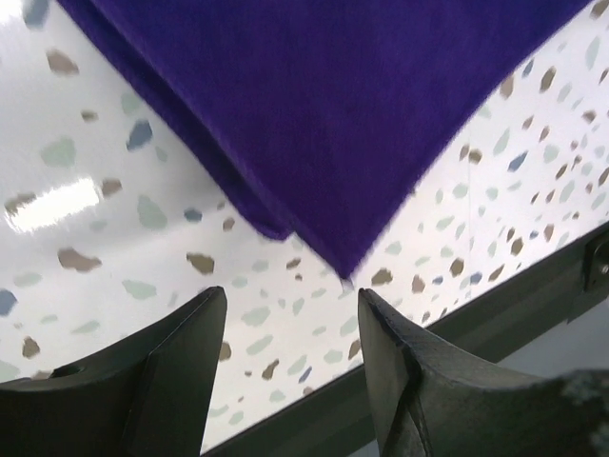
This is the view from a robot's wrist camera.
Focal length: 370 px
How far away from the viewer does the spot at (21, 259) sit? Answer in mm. Roughly 178 millimeters
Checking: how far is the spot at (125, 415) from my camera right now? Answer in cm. Roughly 6.6 centimeters
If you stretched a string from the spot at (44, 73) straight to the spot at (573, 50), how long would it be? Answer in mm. Roughly 326 millimeters
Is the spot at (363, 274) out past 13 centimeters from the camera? Yes
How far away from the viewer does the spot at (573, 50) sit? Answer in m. Roughly 0.264 meters
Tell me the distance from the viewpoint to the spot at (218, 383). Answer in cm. Roughly 26.4 centimeters
